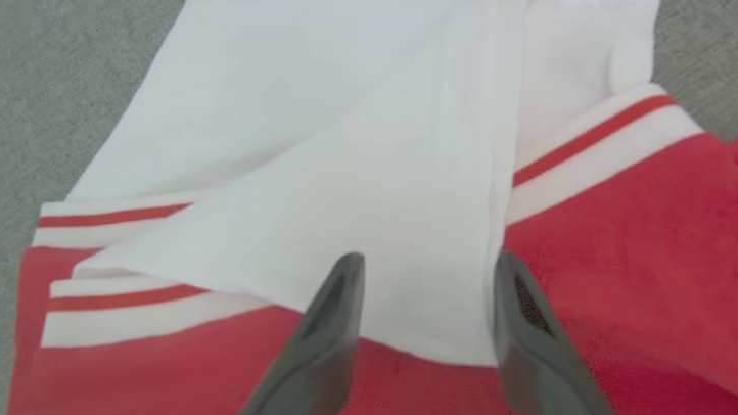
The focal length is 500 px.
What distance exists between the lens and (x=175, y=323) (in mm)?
125

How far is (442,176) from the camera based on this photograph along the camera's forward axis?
11.5cm

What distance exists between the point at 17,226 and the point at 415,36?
0.472ft

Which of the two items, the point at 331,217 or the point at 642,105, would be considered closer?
the point at 642,105

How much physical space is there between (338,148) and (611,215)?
0.216 ft

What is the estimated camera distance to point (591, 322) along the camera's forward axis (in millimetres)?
91

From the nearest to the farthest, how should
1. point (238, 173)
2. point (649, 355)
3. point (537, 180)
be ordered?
point (649, 355) < point (537, 180) < point (238, 173)

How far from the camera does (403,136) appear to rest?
4.78 inches

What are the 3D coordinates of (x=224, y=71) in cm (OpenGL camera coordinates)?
(-4.4, 4.2, -16.1)

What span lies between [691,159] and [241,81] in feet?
0.411

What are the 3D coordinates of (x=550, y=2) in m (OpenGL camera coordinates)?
(0.046, 0.052, -0.123)

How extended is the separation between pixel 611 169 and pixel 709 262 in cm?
2.6

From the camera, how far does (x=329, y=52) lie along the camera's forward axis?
15.3cm

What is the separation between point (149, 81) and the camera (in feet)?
0.551

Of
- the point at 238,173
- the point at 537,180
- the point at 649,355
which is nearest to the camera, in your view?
the point at 649,355

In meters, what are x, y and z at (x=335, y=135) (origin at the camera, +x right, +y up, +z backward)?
(-0.008, 0.018, -0.129)

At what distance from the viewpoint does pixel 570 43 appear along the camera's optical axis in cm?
12.0

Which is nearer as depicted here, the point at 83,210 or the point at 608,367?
the point at 608,367

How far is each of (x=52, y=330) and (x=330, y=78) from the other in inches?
3.91

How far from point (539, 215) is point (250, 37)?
10.7cm

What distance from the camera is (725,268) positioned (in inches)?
3.41

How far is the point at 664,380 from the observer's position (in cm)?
9.1

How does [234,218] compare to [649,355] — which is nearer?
[649,355]
